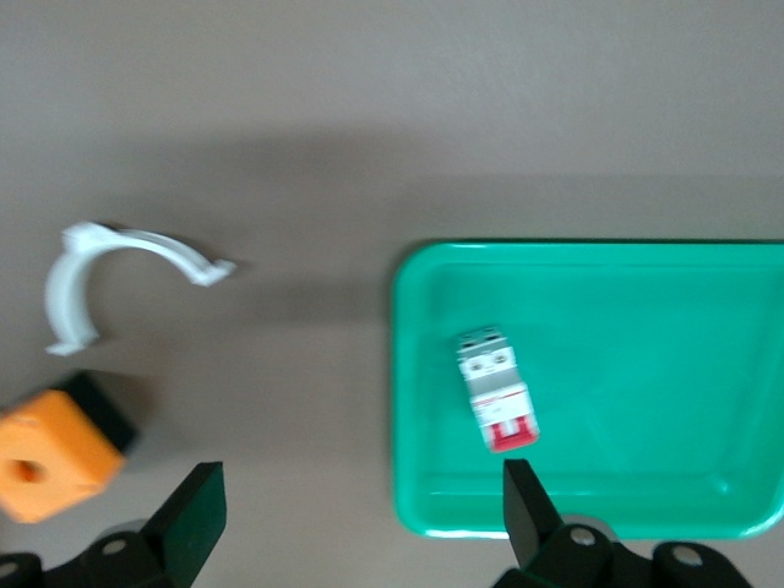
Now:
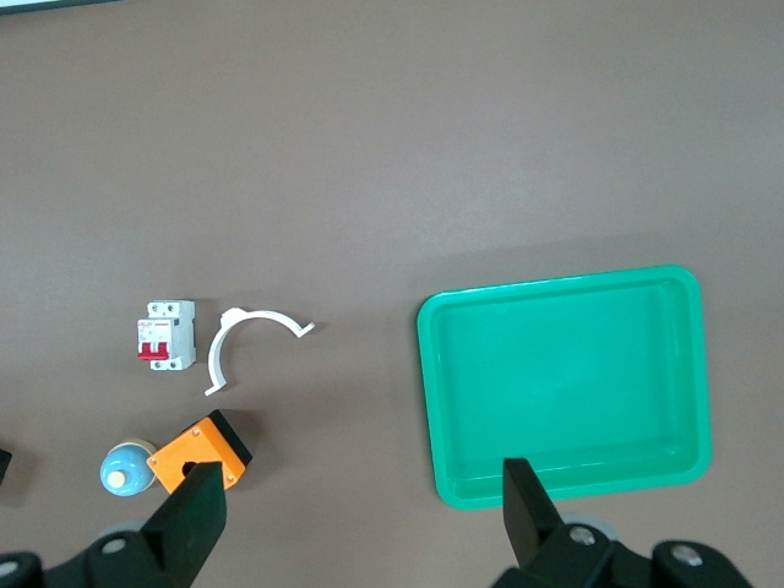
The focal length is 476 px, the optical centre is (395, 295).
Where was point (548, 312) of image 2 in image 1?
[606, 288]
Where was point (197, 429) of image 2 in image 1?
[32, 416]
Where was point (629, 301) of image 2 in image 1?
[736, 286]
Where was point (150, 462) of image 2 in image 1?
out of view
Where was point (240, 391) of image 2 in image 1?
[117, 348]
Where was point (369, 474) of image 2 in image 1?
[306, 472]
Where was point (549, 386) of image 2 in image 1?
[581, 391]
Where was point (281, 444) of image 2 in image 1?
[181, 423]
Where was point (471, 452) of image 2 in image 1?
[451, 461]
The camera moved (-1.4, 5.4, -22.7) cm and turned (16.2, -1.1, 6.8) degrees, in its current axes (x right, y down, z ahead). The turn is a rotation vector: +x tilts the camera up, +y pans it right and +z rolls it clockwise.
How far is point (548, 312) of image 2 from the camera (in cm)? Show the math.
Same point in image 1: (606, 288)
Lens distortion: small
With the camera's turn undone = (606, 288) rotated by (-16.2, 1.1, -6.8) degrees = (629, 399)
Parallax in y = 399 - 312 = 87 px
Pixels from centre = 399 - 295 = 104 px
Depth = (focal length × move down - pixels from centre × move ahead) / parallax = (476 × 5.4 - 104 × (-22.7)) / 87 = (2570.4 - (-2360.8)) / 87 = 4931.2 / 87 = 56.7 cm
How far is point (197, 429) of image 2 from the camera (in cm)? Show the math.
Same point in image 1: (32, 416)
Lens distortion: small
With the camera's turn undone = (32, 416) rotated by (-16.2, 1.1, -6.8) degrees = (25, 621)
Parallax in y = 621 - 429 = 192 px
Pixels from centre = 621 - 295 = 326 px
Depth = (focal length × move down - pixels from centre × move ahead) / parallax = (476 × 5.4 - 326 × (-22.7)) / 192 = (2570.4 - (-7400.2)) / 192 = 9970.6 / 192 = 51.9 cm
